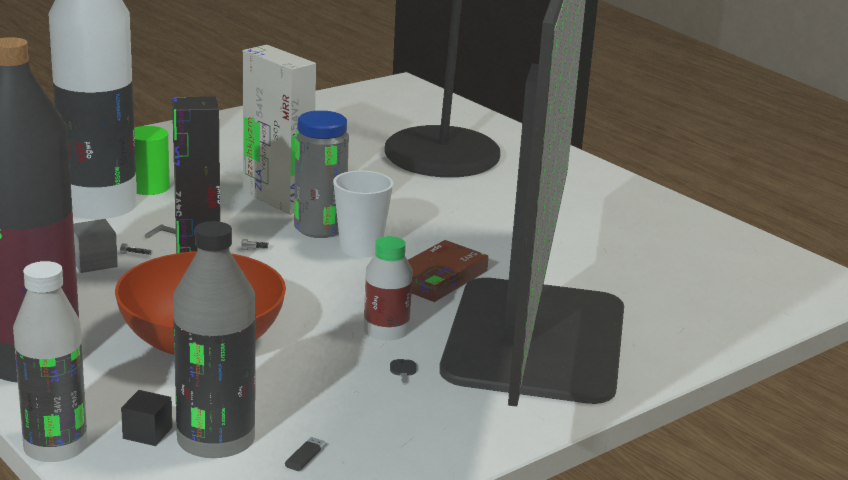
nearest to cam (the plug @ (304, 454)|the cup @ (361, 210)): The plug
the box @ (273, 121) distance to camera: 1.61 metres
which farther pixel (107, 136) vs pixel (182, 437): Pixel (107, 136)
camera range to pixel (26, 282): 1.10 metres
